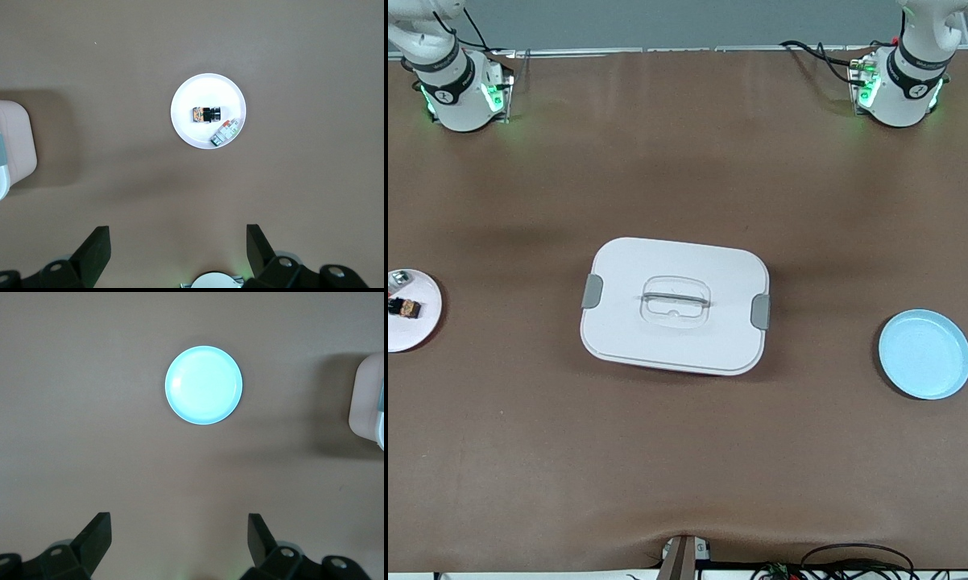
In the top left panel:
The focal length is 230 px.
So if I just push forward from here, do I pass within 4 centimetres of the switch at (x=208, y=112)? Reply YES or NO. NO.
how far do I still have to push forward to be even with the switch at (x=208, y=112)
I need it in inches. 16.1 inches.
